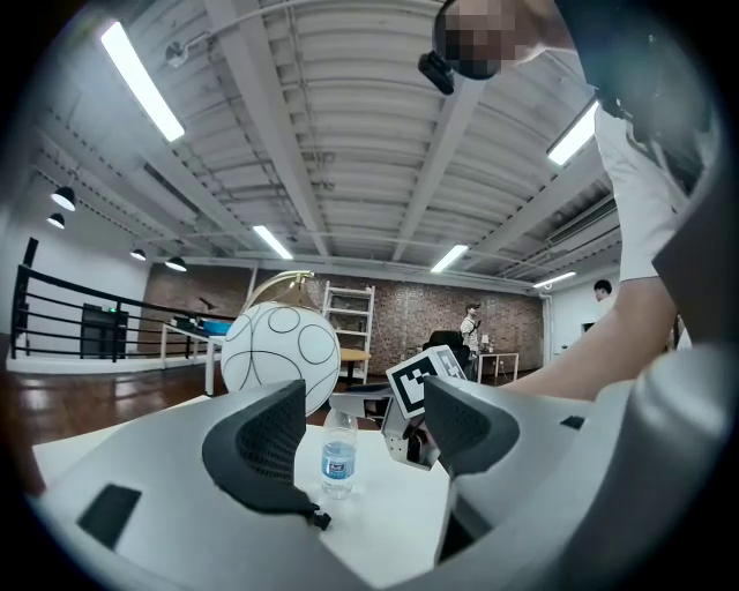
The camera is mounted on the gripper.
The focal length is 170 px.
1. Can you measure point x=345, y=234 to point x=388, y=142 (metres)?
Just about 1.618 metres.
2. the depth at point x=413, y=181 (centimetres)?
Somewhere near 205.4 centimetres.
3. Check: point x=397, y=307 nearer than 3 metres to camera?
nope
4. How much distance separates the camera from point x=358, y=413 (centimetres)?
It's 22.9 centimetres away.
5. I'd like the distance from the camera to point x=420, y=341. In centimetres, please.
It's 413.8 centimetres away.
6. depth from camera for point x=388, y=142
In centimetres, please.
154.0 centimetres or so.
